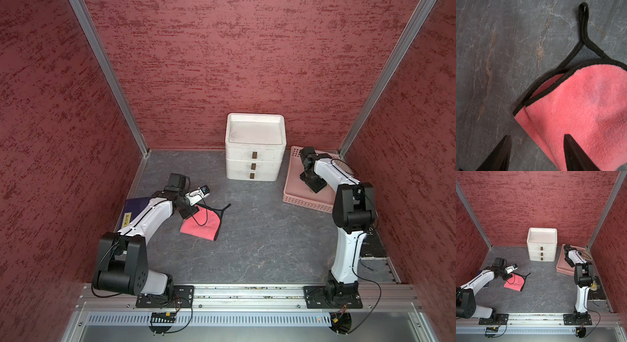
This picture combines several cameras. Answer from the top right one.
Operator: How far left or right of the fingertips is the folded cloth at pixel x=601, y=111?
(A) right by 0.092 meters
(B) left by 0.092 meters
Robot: (A) right by 0.092 meters
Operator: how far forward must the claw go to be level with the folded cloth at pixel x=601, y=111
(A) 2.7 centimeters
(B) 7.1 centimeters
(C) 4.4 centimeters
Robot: (C) 4.4 centimeters
